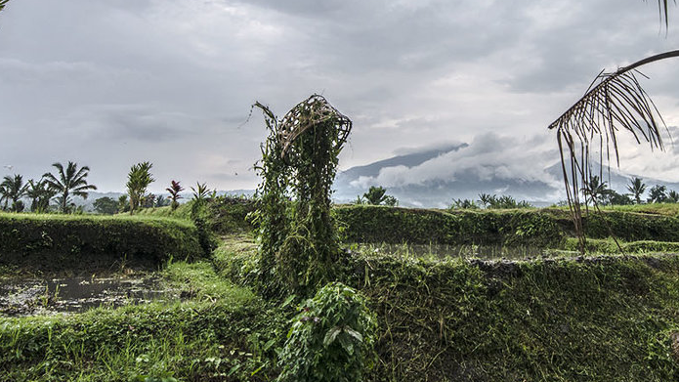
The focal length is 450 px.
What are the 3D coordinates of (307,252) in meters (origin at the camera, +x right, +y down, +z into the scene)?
(-0.21, 0.49, 3.65)

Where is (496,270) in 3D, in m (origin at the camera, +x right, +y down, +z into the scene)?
(1.45, 0.72, 3.90)

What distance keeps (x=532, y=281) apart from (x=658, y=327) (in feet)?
4.75

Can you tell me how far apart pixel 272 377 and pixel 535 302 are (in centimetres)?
232

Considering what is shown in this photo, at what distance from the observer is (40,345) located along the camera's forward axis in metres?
3.27

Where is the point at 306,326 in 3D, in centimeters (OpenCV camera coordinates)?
(-16, 77, 264)

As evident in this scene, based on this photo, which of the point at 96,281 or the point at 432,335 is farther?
the point at 96,281

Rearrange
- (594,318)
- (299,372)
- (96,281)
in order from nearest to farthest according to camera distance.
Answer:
1. (299,372)
2. (594,318)
3. (96,281)

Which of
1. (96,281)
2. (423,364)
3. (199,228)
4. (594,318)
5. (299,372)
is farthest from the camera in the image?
(199,228)

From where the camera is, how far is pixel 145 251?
8067 millimetres

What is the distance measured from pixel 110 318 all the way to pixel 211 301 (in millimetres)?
695

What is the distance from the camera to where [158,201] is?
22.4 meters

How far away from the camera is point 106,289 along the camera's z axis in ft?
18.7

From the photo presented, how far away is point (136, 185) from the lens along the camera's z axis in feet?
68.5

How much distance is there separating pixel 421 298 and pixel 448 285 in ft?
0.92

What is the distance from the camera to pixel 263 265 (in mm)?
4070

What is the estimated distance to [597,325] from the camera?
3.85 m

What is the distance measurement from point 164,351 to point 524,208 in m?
12.2

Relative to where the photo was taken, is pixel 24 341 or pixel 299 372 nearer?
pixel 299 372

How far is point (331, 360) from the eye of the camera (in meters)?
2.54

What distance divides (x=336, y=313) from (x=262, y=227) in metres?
1.66

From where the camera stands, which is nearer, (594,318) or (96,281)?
(594,318)

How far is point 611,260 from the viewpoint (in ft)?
15.0
